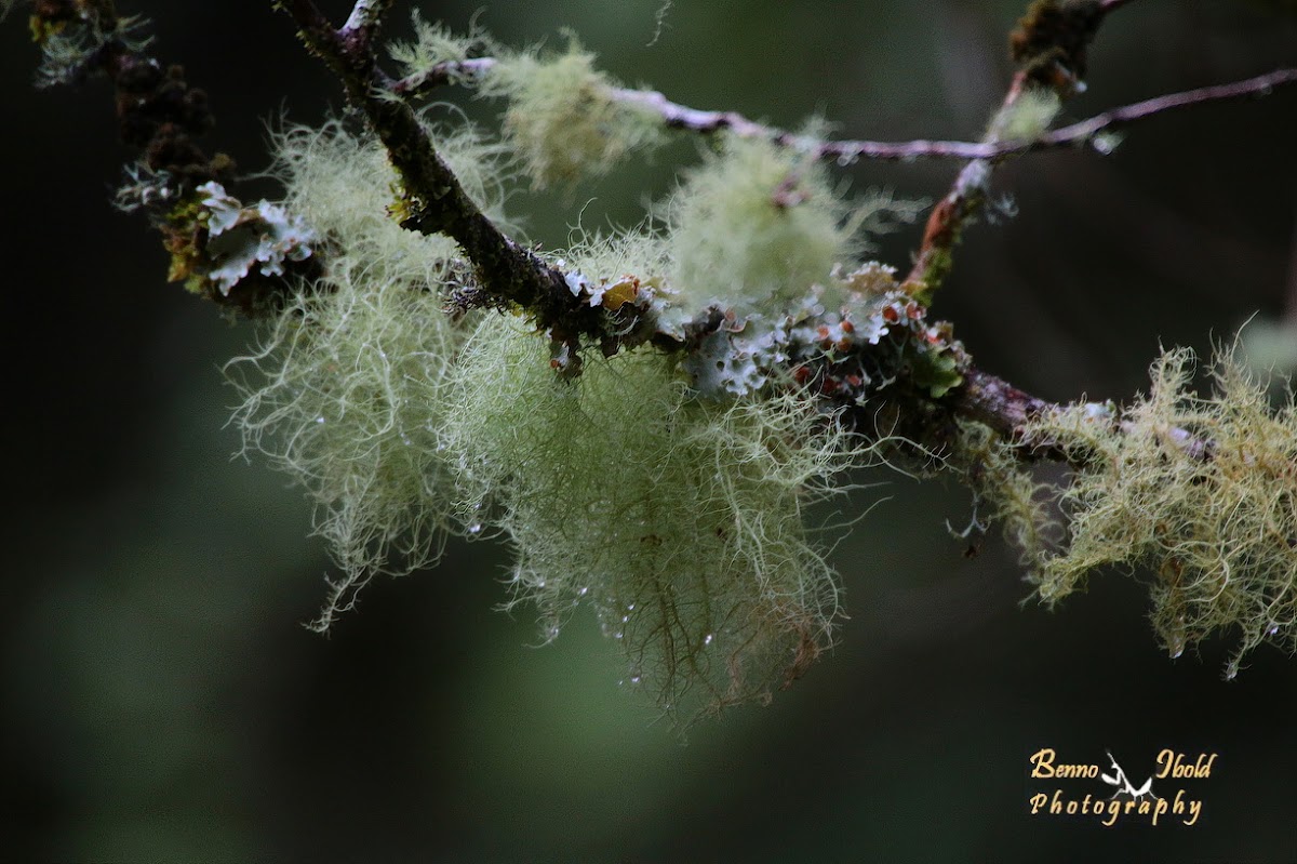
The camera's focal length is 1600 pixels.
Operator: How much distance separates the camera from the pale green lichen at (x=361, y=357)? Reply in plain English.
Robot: About 23 centimetres from the camera.
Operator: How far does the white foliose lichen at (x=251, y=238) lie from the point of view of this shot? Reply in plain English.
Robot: About 23 centimetres from the camera.
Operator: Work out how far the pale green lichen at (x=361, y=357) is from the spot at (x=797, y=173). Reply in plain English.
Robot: Roughly 7 centimetres.
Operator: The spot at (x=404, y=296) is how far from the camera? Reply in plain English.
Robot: It's roughly 24 centimetres from the lens.
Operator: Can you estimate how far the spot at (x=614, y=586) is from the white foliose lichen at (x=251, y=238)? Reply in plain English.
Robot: I'd say 7 centimetres.
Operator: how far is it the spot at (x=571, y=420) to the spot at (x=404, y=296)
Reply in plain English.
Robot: The distance is about 4 centimetres.
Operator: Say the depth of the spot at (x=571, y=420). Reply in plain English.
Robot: Close to 22 centimetres.
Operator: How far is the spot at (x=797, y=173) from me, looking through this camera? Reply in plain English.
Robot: About 19 centimetres.
